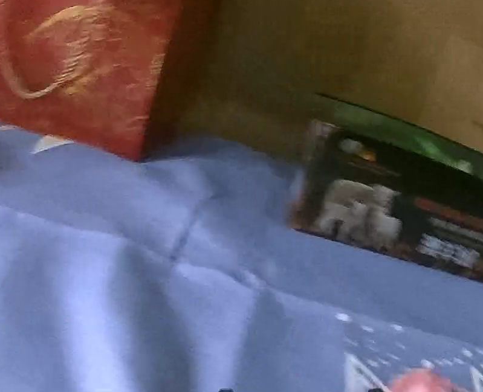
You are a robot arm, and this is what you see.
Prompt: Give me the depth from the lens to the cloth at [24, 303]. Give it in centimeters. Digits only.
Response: 19.8

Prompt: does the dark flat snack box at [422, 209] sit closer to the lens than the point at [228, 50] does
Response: yes

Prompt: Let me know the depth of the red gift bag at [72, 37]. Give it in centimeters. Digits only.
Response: 33.2

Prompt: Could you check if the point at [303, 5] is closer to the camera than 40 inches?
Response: yes

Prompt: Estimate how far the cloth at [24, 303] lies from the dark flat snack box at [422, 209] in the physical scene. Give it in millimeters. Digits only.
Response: 265

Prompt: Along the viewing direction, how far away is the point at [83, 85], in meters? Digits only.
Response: 0.348

